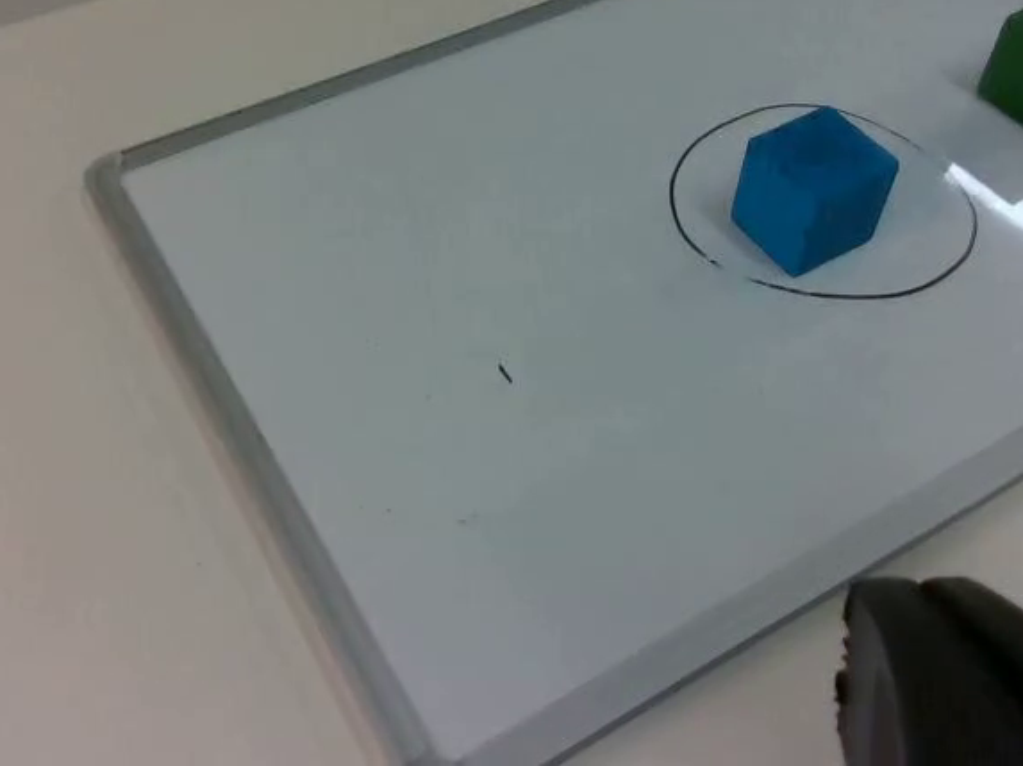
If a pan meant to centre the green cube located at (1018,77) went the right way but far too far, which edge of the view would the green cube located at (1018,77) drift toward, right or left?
Left
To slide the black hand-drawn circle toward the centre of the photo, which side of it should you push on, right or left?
Right
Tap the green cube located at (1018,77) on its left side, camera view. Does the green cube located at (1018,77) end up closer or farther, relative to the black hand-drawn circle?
Farther
